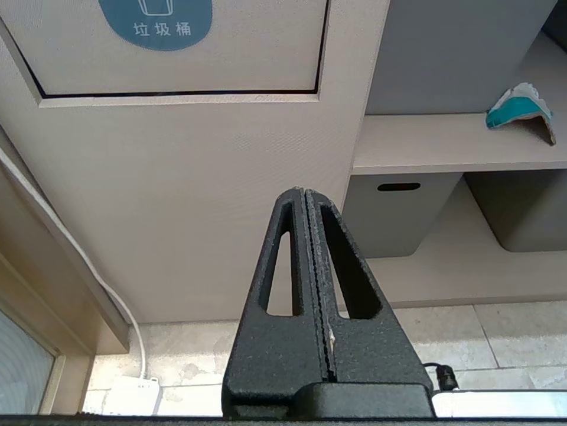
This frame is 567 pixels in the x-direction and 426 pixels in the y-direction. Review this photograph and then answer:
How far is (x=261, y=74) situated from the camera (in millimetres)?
397

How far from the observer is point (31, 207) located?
41.3 centimetres

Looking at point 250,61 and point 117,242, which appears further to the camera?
point 117,242

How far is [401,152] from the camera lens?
0.556m

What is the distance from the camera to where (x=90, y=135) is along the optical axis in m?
0.398

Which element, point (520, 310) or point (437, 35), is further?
point (520, 310)

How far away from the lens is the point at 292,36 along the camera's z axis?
0.369m

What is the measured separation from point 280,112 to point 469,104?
0.350m

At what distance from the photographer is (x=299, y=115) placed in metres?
0.429

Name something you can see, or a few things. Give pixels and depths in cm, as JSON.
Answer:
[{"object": "power strip", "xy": [132, 396], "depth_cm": 73.1}, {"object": "teal scrap", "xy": [517, 109], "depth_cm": 59.1}]

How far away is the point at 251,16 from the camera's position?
34.8 centimetres

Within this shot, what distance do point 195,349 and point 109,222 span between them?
1.400ft

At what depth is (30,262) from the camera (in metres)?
0.467

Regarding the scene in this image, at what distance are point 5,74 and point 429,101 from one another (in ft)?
1.768

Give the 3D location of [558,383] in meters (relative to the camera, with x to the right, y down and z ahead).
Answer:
(0.575, 0.357, 0.808)

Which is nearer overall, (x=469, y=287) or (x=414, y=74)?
(x=414, y=74)

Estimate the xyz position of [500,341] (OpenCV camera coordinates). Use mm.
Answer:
(484, 286, 861)

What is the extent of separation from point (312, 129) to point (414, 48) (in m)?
0.197
